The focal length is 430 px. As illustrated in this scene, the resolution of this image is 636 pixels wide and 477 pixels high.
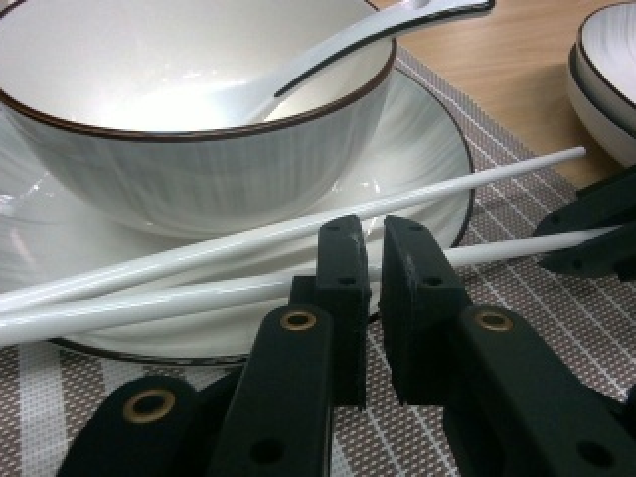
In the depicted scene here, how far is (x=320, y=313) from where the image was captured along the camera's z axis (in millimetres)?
71

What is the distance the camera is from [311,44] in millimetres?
165

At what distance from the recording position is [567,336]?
5.74 inches

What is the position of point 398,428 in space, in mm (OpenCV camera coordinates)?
(23, 55, 124)

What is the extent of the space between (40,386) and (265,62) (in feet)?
0.452

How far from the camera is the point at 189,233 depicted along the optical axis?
0.362 ft

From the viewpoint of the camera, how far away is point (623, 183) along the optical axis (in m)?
0.123

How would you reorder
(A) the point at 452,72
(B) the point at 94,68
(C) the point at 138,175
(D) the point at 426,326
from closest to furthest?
(D) the point at 426,326
(C) the point at 138,175
(B) the point at 94,68
(A) the point at 452,72

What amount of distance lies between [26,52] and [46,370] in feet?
0.312

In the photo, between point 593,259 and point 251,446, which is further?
point 593,259

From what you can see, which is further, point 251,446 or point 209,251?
point 209,251

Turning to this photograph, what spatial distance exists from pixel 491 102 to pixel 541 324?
147mm

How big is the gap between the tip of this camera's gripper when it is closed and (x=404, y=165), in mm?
84

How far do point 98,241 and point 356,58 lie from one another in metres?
0.114

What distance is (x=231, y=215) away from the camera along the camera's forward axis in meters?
0.108

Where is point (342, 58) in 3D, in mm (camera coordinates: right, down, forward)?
(8, -55, 132)

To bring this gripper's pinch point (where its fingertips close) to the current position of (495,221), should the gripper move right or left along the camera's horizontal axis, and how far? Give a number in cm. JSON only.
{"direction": "right", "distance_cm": 6.3}

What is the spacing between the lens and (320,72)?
135 mm

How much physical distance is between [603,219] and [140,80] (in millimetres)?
164

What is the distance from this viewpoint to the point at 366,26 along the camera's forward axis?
12.9 centimetres

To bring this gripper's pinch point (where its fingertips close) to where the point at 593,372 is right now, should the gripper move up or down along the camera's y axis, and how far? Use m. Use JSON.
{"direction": "down", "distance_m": 0.036}

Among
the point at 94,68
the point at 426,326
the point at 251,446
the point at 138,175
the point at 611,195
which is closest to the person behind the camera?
the point at 251,446

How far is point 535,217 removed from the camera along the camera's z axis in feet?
0.602

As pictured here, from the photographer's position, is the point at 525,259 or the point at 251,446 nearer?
the point at 251,446

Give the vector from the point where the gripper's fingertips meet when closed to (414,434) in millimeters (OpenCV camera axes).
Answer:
(15, 49, 10)

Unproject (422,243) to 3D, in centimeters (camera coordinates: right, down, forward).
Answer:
(2.2, 0.1, 8.9)
